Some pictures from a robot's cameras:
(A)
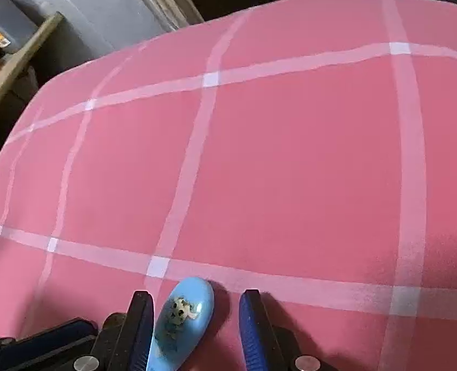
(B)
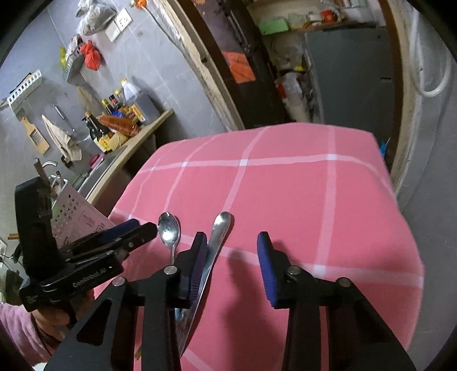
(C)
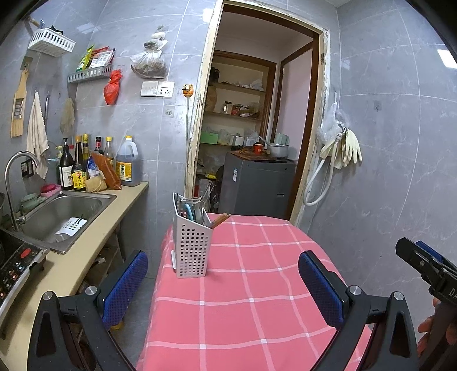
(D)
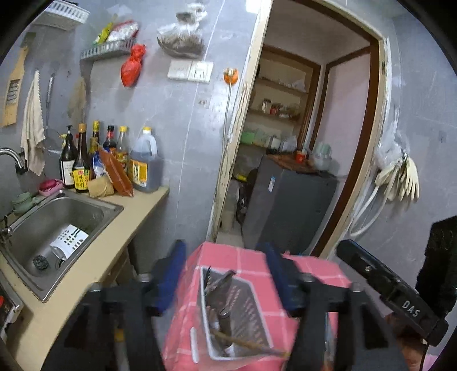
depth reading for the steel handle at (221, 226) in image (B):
0.162 m
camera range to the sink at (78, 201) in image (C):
0.626 m
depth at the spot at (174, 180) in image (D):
0.733 m
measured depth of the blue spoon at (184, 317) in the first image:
0.109 m
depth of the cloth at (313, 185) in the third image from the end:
0.140 m
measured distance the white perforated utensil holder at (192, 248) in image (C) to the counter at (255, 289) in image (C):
0.174 m
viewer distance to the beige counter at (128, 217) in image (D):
0.492 m
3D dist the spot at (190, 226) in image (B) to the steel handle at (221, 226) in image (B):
0.048 m
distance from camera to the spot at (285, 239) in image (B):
0.128 m
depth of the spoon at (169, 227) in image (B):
0.197 m
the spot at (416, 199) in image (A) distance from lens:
0.096 m
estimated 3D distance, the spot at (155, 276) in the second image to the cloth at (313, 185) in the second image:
0.137 m
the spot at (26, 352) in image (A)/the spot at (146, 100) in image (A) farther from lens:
the spot at (146, 100) in image (A)
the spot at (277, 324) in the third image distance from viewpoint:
0.260 m
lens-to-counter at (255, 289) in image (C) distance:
0.363 m
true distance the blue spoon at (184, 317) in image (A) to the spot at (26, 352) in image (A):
0.086 m
